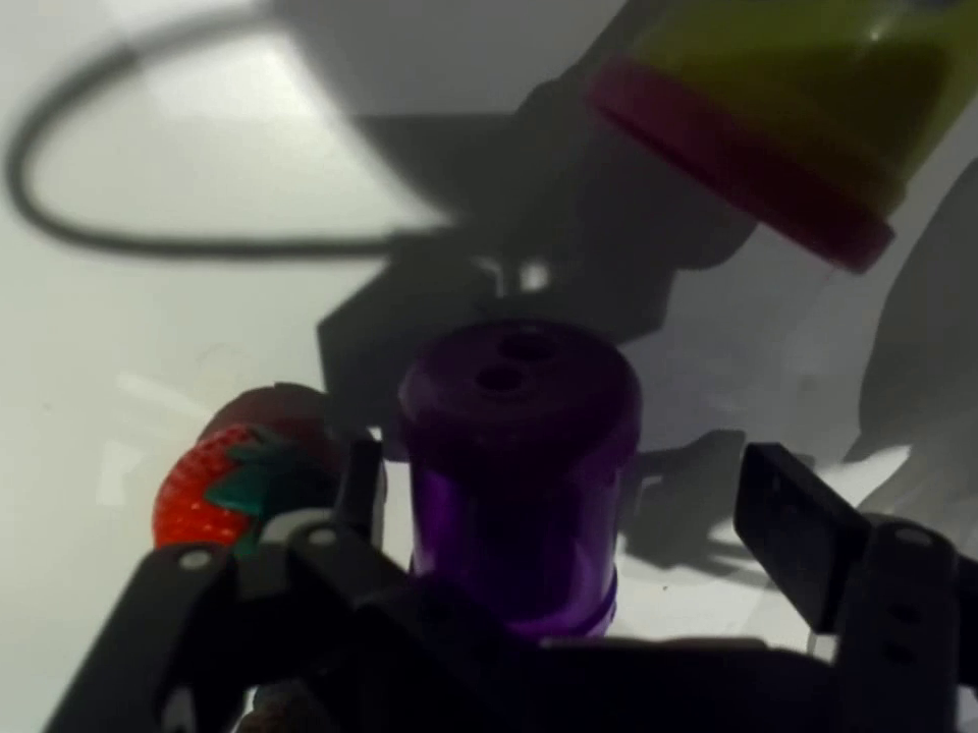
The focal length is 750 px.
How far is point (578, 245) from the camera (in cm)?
15.0
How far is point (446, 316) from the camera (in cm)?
16.0
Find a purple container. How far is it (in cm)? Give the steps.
Location: (519, 393)
Edge pixels: (412, 479), (617, 479)
Apparent size = 617 - 412 = 205 px
Actual size ≈ 3.7 cm
Distance = focal length * actual size / apparent size = 750 * 3.7 / 205 = 13.5 cm
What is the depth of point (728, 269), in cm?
15.0
